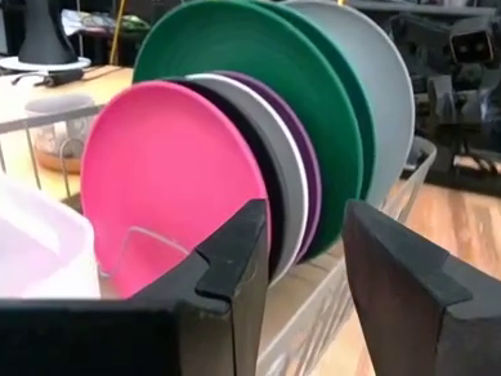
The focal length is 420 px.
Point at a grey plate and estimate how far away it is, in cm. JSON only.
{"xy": [356, 34], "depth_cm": 41.8}
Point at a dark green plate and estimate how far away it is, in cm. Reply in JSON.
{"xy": [224, 34], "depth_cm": 34.2}
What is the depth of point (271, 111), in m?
0.292
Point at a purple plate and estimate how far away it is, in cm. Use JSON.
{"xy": [264, 92], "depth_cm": 31.4}
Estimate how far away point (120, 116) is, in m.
0.324
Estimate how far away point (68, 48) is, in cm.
201.8
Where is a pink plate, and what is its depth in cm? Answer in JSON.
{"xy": [170, 171], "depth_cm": 30.7}
